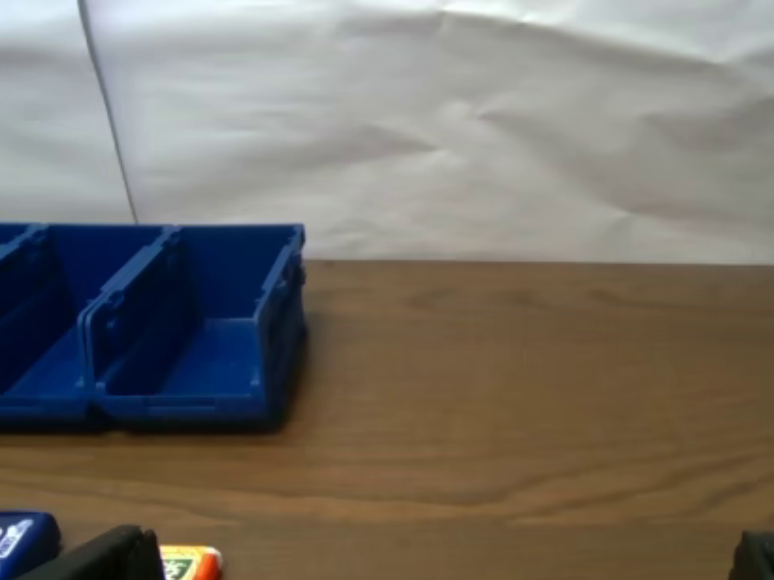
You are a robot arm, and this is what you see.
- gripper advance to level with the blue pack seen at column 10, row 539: 12.3 centimetres
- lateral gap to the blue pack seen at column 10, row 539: left 20.1 centimetres
